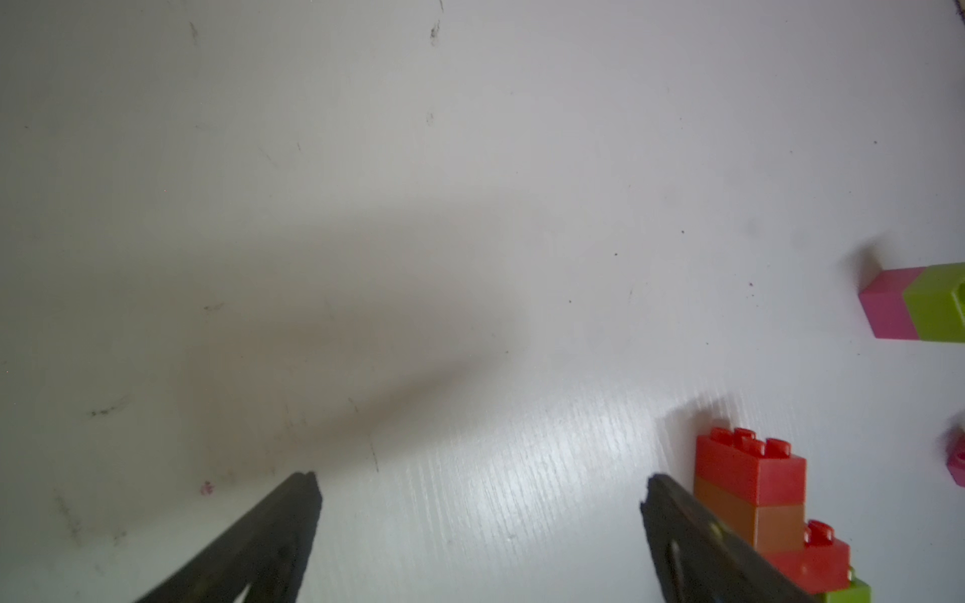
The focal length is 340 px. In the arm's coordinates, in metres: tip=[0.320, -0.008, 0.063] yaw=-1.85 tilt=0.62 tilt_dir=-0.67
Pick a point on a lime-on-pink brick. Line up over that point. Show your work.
Lime-on-pink brick: pixel (879, 306)
Spot straight below the gripper: (449, 437)
Error right in the picture ≈ 0.271 m
Error up in the picture ≈ 0.058 m
Picture right, in the arm's axes = (cos(yaw), sin(yaw)) = (cos(-1.85), sin(-1.85)) = (-0.276, -0.961)
Picture up, in the arm's axes = (-sin(yaw), cos(yaw)) = (0.961, -0.276)
Move = error right * picture right + error up * picture up = 0.271 * (-0.276, -0.961) + 0.058 * (0.961, -0.276) = (-0.019, -0.276) m
Goal = tip + move = (0.320, -0.008) + (-0.019, -0.276) = (0.301, -0.284) m
Length of the move = sqrt((-0.019)^2 + (-0.276)^2) = 0.277 m
Lined up before the move (within 0.02 m)? 0.277 >= 0.02, so no
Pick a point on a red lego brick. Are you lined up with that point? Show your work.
Red lego brick: pixel (745, 466)
Spot straight below the gripper: (449, 437)
Error right in the picture ≈ 0.135 m
Error up in the picture ≈ -0.015 m
Picture right, in the arm's axes = (cos(yaw), sin(yaw)) = (cos(-1.85), sin(-1.85)) = (-0.276, -0.961)
Picture up, in the arm's axes = (-sin(yaw), cos(yaw)) = (0.961, -0.276)
Move = error right * picture right + error up * picture up = 0.135 * (-0.276, -0.961) + (-0.015) * (0.961, -0.276) = (-0.052, -0.126) m
Goal = tip + move = (0.320, -0.008) + (-0.052, -0.126) = (0.268, -0.134) m
Length of the move = sqrt((-0.052)^2 + (-0.126)^2) = 0.136 m
Lined up (within 0.02 m)? 0.136 >= 0.02, so no
